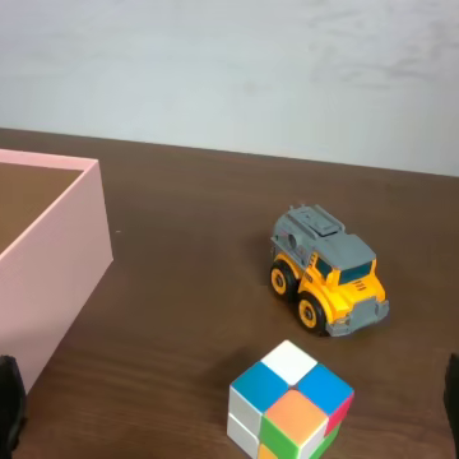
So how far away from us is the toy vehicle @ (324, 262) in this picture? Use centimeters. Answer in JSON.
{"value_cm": 30.6}
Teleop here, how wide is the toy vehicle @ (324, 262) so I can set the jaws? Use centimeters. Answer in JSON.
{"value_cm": 10.6}
